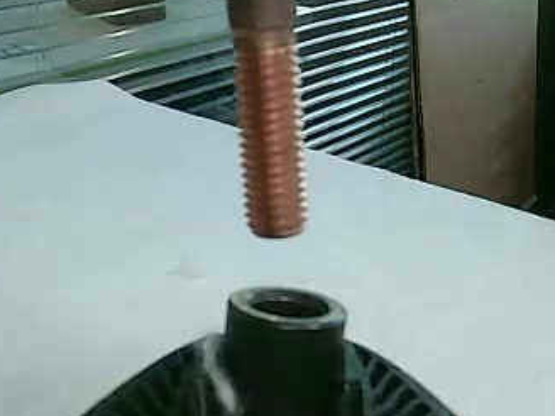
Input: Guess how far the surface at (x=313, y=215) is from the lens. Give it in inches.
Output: 19.8 in, roughly.
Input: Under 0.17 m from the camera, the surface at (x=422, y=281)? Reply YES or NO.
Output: NO
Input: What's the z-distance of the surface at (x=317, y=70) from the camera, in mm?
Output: Approximately 1054 mm.
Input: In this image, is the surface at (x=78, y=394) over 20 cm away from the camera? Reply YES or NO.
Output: YES
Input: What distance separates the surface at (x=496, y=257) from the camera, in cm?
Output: Looks like 44.2 cm.
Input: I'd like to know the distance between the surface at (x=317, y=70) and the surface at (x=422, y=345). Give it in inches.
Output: Just about 29.0 in.
